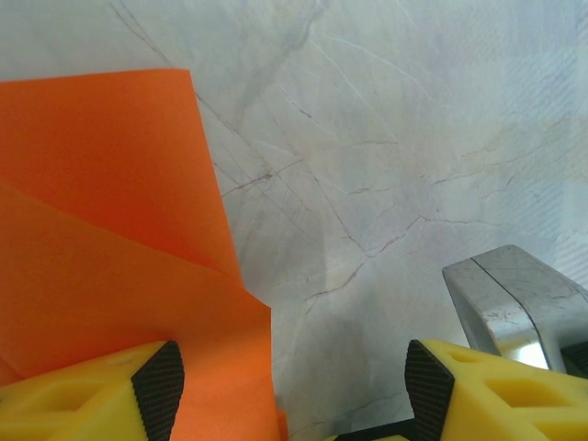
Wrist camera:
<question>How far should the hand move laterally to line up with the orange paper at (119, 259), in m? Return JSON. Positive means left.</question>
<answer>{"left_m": 0.039}</answer>
